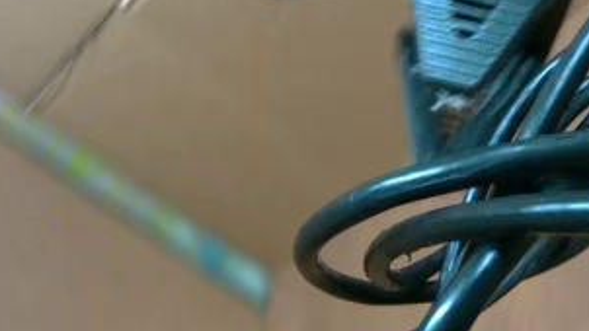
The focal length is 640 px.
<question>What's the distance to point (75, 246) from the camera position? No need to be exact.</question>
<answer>Roughly 84 centimeters.</answer>
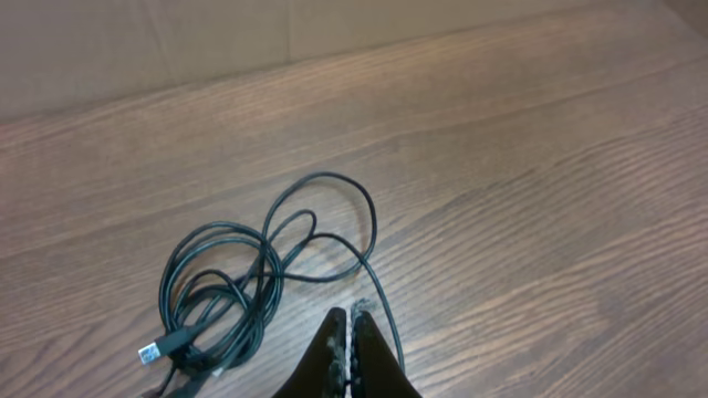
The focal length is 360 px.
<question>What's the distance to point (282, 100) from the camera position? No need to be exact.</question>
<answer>Roughly 45 centimeters.</answer>
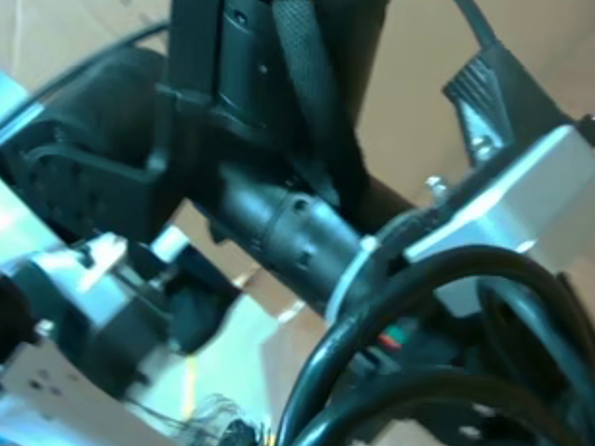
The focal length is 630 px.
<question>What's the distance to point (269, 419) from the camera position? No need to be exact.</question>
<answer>Roughly 86 centimeters.</answer>
